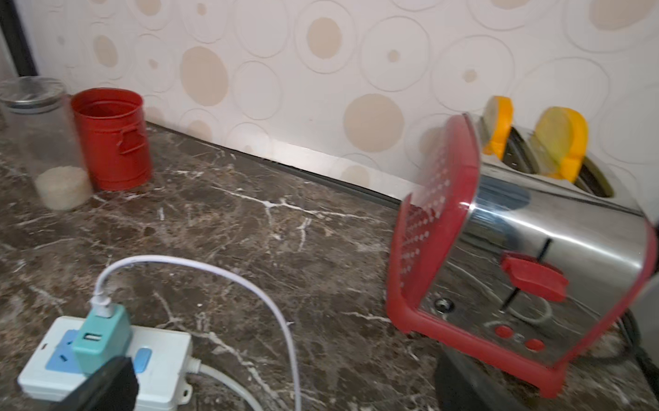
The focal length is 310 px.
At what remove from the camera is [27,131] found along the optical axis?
1.010 ft

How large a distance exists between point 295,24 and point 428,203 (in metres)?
0.339

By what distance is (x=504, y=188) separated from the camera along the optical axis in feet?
0.996

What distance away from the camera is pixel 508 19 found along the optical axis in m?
0.424

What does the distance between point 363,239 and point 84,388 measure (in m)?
0.429

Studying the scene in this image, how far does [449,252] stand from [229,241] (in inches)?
10.65

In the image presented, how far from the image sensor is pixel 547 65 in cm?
44.8

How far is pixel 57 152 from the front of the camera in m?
0.339

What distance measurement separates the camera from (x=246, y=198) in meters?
0.493

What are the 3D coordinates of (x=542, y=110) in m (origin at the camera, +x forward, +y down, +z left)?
(0.484, -0.127, -0.296)

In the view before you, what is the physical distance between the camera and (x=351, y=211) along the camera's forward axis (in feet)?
1.737

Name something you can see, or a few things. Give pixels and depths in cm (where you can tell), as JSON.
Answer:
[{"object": "thin white cable", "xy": [283, 321]}, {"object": "red can", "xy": [113, 137], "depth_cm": 38.5}, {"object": "white power strip", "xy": [159, 378], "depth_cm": 25.5}, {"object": "teal charger", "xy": [101, 340], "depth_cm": 22.1}]

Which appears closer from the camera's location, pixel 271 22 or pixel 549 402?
pixel 549 402

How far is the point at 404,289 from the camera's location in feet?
1.208

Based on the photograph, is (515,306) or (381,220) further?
(381,220)

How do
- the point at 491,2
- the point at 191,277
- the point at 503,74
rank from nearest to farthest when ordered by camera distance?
the point at 191,277
the point at 491,2
the point at 503,74

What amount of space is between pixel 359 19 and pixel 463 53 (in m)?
0.154

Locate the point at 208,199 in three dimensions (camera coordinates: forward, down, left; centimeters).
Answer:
(47.0, -0.9, 19.2)
